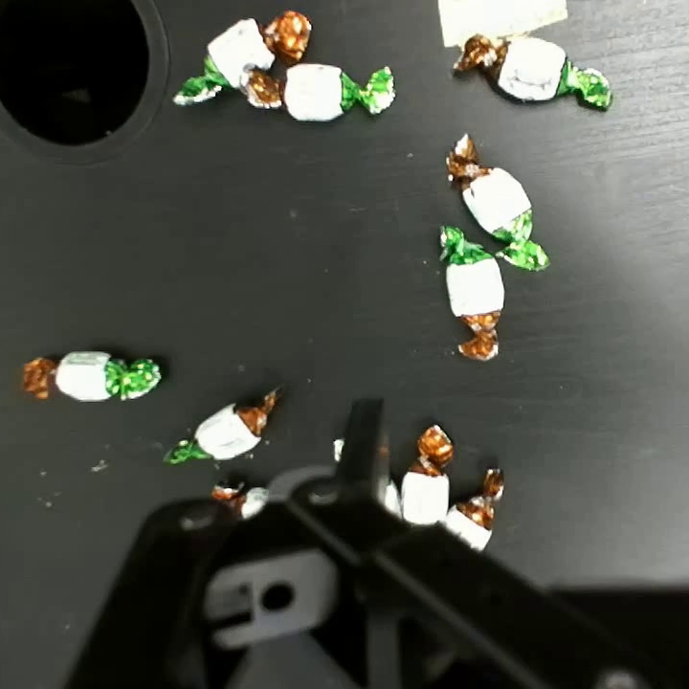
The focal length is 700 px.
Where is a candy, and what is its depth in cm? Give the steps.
Pixel: (524, 63)
Edges: (465, 47), (612, 96)
Apparent size = √((612 − 465)² + (96 − 47)²) = 155 px
Real size ≈ 6.1 cm
Distance from the camera = focal length × real size / apparent size = 700 × 6.1 / 155 = 27.5 cm
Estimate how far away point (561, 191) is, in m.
0.286
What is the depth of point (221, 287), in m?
0.305
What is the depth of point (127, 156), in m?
0.300
